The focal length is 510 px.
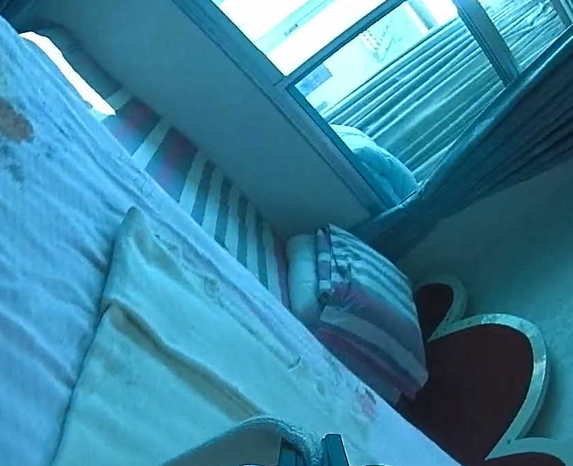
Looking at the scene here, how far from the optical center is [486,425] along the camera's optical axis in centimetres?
162.3

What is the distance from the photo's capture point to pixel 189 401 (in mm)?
393

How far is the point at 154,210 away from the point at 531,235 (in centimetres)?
211.3

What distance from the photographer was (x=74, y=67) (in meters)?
1.617

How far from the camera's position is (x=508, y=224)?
93.45 inches

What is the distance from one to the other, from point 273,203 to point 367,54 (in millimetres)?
784

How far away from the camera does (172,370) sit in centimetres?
40.4

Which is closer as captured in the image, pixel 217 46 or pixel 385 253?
pixel 217 46

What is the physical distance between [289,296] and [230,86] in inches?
35.48

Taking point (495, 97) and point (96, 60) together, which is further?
point (495, 97)

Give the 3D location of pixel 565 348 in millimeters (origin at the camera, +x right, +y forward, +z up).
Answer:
(1052, 1705, -401)

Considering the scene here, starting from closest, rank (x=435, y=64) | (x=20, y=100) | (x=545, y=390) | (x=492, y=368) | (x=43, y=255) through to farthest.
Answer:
1. (x=43, y=255)
2. (x=20, y=100)
3. (x=545, y=390)
4. (x=492, y=368)
5. (x=435, y=64)

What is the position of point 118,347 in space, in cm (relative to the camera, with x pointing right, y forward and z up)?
(-12.6, 36.3, -8.2)

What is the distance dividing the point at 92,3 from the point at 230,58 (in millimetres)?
618

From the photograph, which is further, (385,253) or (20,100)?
(385,253)

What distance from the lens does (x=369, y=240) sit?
7.581 feet

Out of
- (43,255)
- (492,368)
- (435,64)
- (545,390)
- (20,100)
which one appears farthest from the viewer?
(435,64)

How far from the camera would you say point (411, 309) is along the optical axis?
189.4cm

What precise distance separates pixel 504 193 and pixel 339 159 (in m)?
0.805

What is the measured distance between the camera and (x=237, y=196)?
84.89 inches

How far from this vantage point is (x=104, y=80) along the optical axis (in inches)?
71.70

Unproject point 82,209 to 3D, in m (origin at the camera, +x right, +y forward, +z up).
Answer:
(-0.189, 0.456, 0.027)

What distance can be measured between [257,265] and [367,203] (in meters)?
0.785
